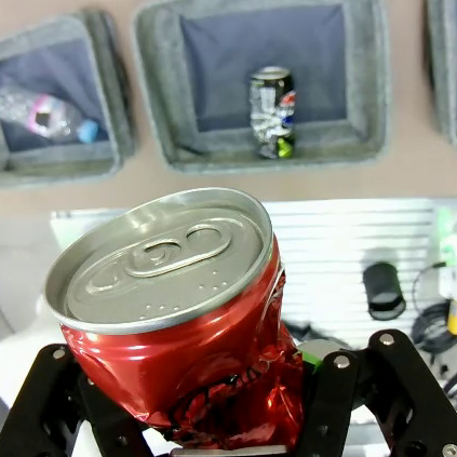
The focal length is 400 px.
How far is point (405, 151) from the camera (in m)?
0.514
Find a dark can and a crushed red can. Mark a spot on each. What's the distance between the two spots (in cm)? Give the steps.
Dark can: at (271, 88), depth: about 45.1 cm
Crushed red can: at (163, 298), depth: about 9.2 cm
Offset in the image plane: about 19.0 cm
Depth offset = 45.1 - 9.2 = 35.9 cm
Distance = sqrt(offset in the image plane^2 + depth offset^2) = sqrt(19.0^2 + 35.9^2) = 40.6 cm
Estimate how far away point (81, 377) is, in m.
0.105
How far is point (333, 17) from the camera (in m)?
0.433
